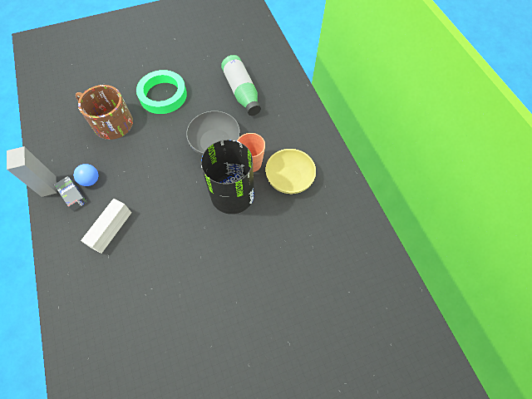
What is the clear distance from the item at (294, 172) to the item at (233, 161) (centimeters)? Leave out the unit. 3
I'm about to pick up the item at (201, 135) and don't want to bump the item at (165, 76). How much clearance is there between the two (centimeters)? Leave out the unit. 7
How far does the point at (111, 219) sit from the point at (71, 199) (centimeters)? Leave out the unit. 10
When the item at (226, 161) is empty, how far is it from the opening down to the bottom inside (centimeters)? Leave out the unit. 12
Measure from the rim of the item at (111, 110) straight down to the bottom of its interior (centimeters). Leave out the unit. 7
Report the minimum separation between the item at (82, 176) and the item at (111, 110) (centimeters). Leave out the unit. 8
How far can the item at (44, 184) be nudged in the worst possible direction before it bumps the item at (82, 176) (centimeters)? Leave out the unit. 4
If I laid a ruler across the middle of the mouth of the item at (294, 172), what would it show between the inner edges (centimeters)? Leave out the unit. 9
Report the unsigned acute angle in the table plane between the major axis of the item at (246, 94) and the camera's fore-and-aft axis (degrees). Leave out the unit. 23
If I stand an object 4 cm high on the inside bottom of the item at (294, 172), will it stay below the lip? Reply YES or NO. NO
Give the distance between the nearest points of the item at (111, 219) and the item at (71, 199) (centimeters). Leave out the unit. 6
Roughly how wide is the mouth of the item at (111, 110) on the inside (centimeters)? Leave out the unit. 8
